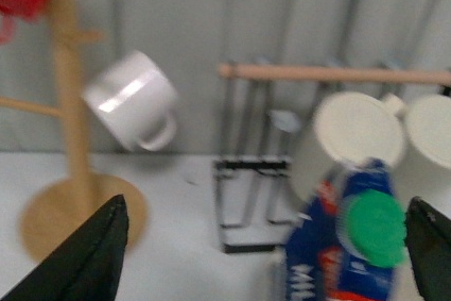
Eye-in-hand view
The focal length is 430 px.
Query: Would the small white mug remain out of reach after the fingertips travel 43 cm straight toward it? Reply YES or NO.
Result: NO
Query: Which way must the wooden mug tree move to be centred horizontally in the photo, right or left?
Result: right
